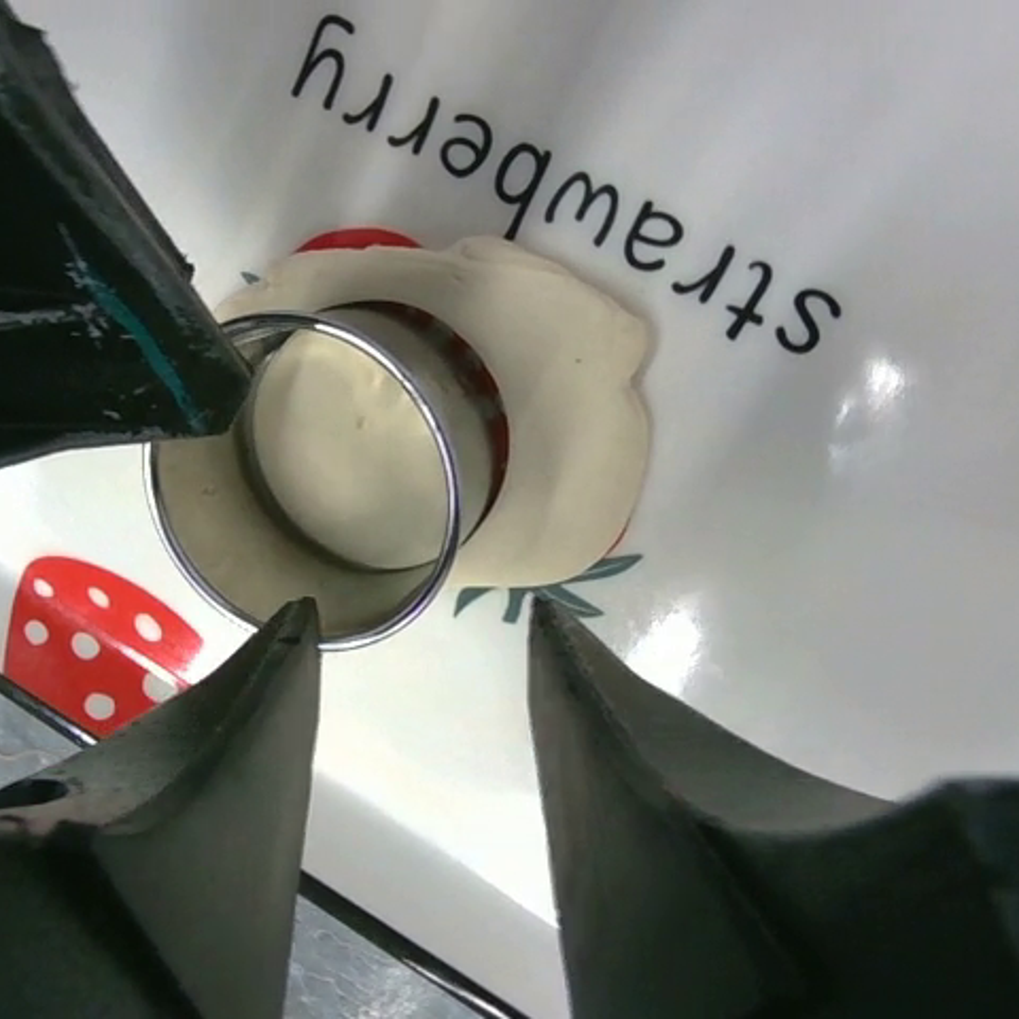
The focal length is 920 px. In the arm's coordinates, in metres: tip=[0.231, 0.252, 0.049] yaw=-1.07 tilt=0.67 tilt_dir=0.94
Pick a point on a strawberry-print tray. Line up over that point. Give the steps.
Strawberry-print tray: at (952, 221)
Spot straight below the gripper: (487, 548)
Gap right in the picture: about 0.075 m
Gap up in the picture: about 0.062 m
Picture right, in the arm's axes = (cos(yaw), sin(yaw)) = (cos(-1.07), sin(-1.07)) = (0.480, -0.877)
Picture up, in the arm's axes = (-sin(yaw), cos(yaw)) = (0.877, 0.480)
Move = gap right * picture right + gap up * picture up = 0.075 * (0.480, -0.877) + 0.062 * (0.877, 0.480) = (0.090, -0.036) m
New position = tip + move = (0.231, 0.252) + (0.090, -0.036) = (0.321, 0.216) m
Distance to move = sqrt(0.090^2 + (-0.036)^2) = 0.097 m
Lined up already (within 0.02 m)? 0.097 >= 0.02, so no
